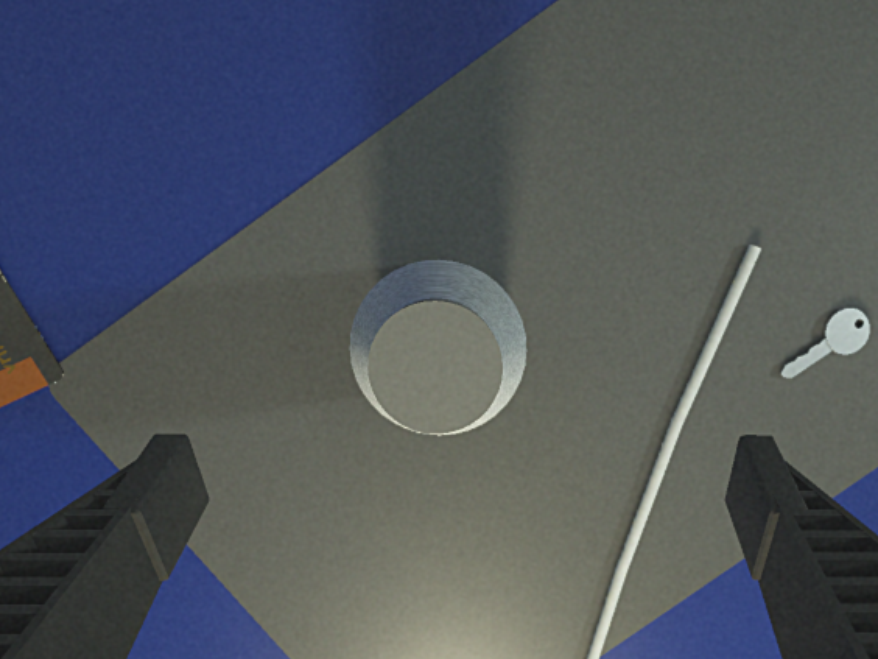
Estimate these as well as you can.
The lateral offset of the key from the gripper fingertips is 13.9cm right.
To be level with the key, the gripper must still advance 14.6cm.
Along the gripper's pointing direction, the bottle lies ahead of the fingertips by 3.0cm.
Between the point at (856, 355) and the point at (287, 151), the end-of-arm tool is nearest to the point at (287, 151).
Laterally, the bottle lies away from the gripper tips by 0.8cm left.
